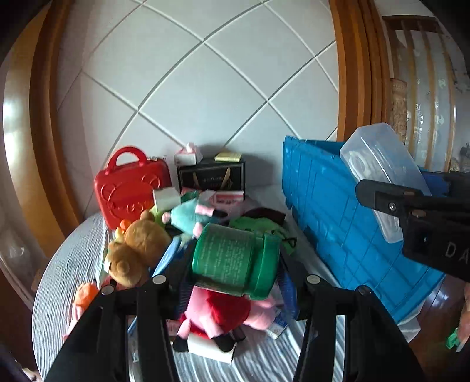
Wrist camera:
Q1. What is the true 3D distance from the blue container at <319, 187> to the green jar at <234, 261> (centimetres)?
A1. 36.9 centimetres.

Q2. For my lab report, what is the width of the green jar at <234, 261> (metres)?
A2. 0.045 metres.

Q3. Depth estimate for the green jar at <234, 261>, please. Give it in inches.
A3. 3.5 inches.

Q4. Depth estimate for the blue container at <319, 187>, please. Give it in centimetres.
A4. 39.4 centimetres.

